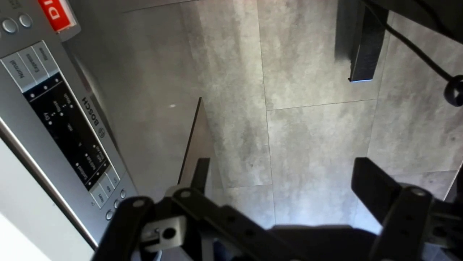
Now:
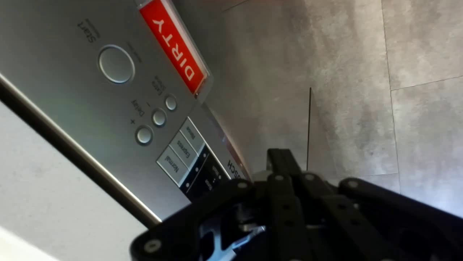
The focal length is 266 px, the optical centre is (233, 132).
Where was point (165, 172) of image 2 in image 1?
[8, 73]
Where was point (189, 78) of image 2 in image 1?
[53, 17]
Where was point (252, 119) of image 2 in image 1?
[146, 123]
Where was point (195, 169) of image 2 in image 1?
[43, 86]
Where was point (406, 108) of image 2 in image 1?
[277, 127]
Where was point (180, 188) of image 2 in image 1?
[23, 94]
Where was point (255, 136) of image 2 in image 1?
[148, 142]
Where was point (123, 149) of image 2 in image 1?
out of view
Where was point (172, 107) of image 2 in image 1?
[26, 24]
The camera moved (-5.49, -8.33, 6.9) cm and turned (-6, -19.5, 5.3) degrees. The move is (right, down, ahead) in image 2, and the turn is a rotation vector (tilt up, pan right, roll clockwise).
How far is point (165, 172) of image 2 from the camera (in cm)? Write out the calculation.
In image 1: (8, 73)
Lens distortion: small
With the camera's turn undone = (8, 73) rotated by (6, 19.5, -5.3) degrees = (125, 71)
Parallax in y = 71 - 172 = -101 px
Pixels from centre = 71 - 132 = -61 px
Depth = (focal length · move down - pixels from centre · move ahead) / parallax = (266 · (-8.33) - (-61) · 6.9) / (-101) = (-2215.78 - (-420.9)) / (-101) = -1794.88 / (-101) = 17.8 cm
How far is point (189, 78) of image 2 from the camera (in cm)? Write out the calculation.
In image 1: (53, 17)
Lens distortion: small
With the camera's turn undone = (53, 17) rotated by (6, 19.5, -5.3) degrees = (150, 15)
Parallax in y = 15 - 78 = -63 px
Pixels from centre = 15 - 132 = -117 px
Depth = (focal length · move down - pixels from centre · move ahead) / parallax = (266 · (-8.33) - (-117) · 6.9) / (-63) = (-2215.78 - (-807.3)) / (-63) = -1408.48 / (-63) = 22.4 cm
